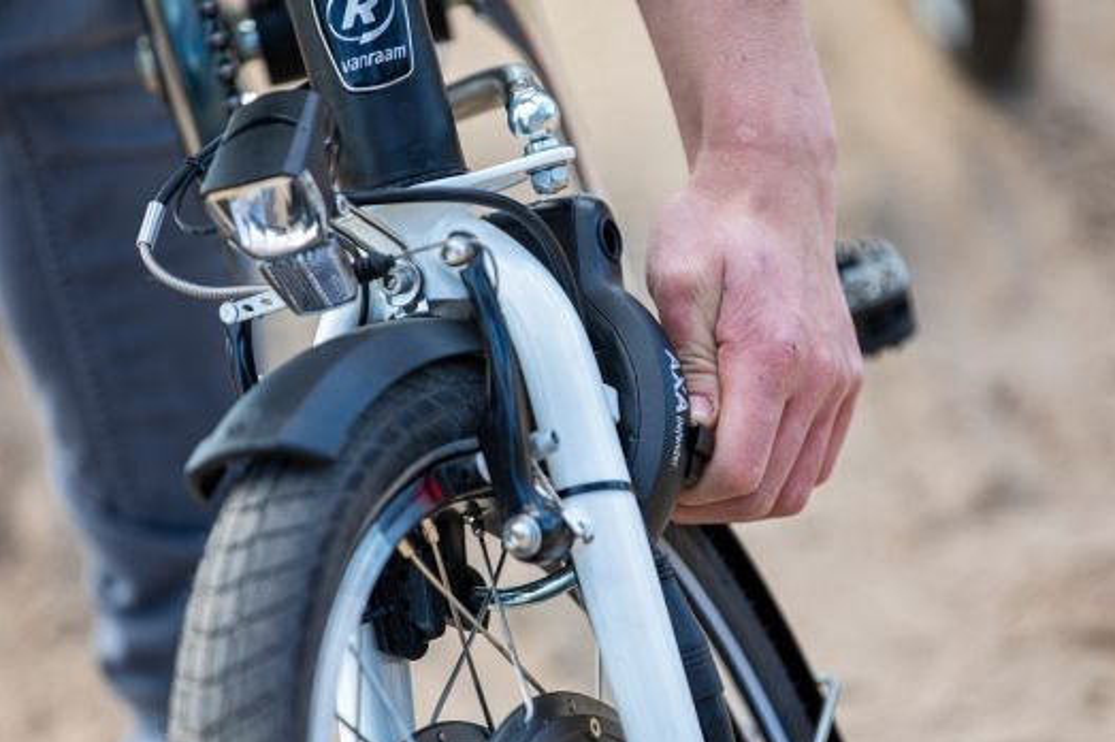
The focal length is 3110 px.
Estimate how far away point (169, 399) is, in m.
1.685
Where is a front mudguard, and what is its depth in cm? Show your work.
Position in the image: (325, 395)
Edge pixels: (186, 472), (470, 323)
Size in pixels = sqrt((470 - 186)^2 + (472 - 323)^2) = 321 px
True size: about 10.7 cm
Depth = focal length * true size / size in pixels = 3110 * 10.7 / 321 = 103.7 cm
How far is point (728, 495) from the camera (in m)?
1.207
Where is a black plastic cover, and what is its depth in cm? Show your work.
Position in the image: (627, 355)
Edge pixels: (576, 197), (666, 525)
Size in pixels = sqrt((666 - 576)^2 + (525 - 197)^2) = 340 px
True size: about 12.8 cm
Depth = focal length * true size / size in pixels = 3110 * 12.8 / 340 = 117.1 cm
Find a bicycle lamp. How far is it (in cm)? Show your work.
Position in the image: (282, 199)
Edge pixels: (256, 99), (310, 312)
Size in pixels = sqrt((310 - 256)^2 + (312 - 99)^2) = 220 px
True size: about 7.5 cm
Depth = focal length * true size / size in pixels = 3110 * 7.5 / 220 = 106.0 cm
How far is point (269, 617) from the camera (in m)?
0.997
